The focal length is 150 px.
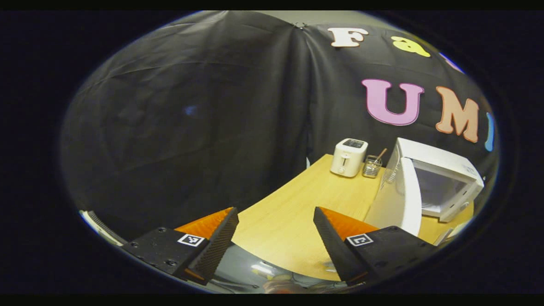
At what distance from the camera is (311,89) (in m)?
0.74

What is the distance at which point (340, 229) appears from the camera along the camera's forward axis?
0.294ft

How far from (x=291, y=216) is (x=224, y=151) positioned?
363mm

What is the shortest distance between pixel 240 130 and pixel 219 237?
52.6cm

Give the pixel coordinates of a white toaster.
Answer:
(349,157)

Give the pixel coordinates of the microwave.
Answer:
[444, 180]

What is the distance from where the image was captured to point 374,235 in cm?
6.2

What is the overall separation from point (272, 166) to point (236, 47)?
647 mm

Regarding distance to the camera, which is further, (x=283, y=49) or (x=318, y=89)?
(x=318, y=89)

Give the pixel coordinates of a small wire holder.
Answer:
(372, 166)

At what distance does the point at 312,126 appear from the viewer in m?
0.81

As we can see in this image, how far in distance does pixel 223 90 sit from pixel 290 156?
0.53m

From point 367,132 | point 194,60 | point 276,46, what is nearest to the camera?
point 194,60

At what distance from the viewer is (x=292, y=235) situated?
330mm

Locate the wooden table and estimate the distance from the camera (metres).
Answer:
(299, 202), 0.454 metres

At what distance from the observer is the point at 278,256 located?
0.27m

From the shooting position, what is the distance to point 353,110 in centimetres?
64.9

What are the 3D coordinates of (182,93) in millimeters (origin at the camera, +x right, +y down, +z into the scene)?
(-294, -223, 384)

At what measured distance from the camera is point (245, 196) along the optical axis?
2.212 feet

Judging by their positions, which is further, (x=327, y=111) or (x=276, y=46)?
(x=327, y=111)

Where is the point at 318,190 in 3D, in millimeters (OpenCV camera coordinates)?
(169, 157, 509)
